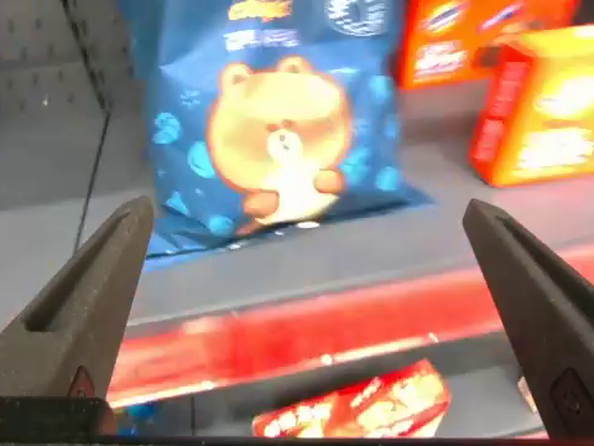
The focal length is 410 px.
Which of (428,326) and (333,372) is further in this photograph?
(333,372)

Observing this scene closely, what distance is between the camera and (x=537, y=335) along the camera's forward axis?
9.0 centimetres

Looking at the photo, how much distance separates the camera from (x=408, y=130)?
0.396 metres

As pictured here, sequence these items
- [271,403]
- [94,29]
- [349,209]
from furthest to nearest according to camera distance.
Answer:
[271,403] → [94,29] → [349,209]

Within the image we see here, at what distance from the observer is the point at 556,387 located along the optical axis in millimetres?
83

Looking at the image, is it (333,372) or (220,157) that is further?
(333,372)

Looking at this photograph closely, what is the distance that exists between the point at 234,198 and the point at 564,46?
23.2 centimetres

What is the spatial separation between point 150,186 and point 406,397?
414mm

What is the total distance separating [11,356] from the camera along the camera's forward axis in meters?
0.068

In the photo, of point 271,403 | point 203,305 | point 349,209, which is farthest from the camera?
point 271,403

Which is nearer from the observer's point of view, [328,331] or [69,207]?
[328,331]

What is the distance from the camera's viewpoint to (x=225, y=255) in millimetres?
282

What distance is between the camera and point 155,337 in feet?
0.784

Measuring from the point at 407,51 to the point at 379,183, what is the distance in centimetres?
22.1

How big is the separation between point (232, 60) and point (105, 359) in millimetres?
185

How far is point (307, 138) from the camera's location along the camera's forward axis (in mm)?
256

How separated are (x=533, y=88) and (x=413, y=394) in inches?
15.94

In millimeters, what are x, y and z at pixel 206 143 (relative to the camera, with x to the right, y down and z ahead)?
(-54, -47, 235)

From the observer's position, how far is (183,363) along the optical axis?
245 millimetres

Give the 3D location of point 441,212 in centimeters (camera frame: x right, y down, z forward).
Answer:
(10.8, -0.8, 30.8)

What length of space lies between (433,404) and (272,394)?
25.0 cm

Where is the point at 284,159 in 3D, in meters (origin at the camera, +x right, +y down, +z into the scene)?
(-0.009, -0.040, 0.254)

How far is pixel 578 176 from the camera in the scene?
329 millimetres
